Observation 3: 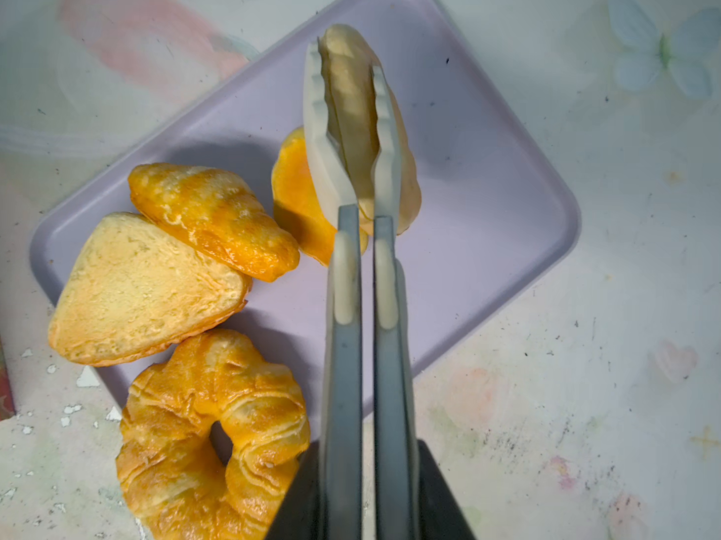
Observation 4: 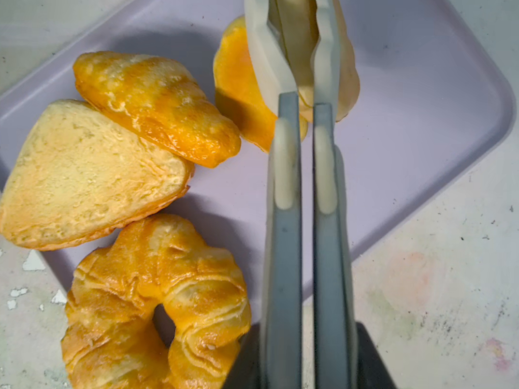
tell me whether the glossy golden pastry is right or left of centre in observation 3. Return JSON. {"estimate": "left"}
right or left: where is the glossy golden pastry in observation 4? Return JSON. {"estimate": "left"}
